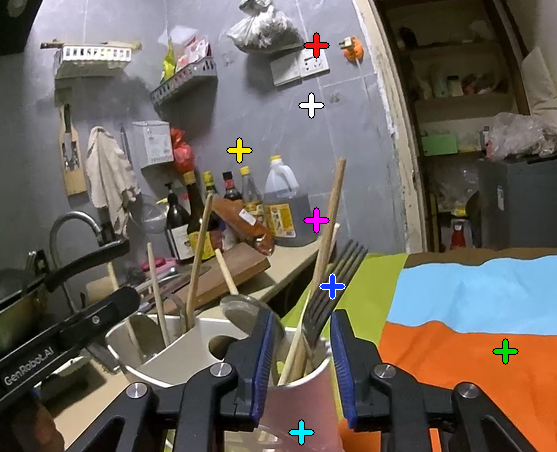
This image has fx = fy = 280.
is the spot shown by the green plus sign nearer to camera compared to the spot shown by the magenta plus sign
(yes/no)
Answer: yes
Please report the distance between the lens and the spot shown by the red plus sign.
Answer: 25.9 inches
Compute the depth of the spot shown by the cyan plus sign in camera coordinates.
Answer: 4.5 inches
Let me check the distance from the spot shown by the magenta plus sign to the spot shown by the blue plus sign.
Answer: 26.6 inches
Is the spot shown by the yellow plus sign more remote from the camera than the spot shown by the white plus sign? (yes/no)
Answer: yes
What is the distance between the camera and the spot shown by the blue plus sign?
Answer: 5.6 inches
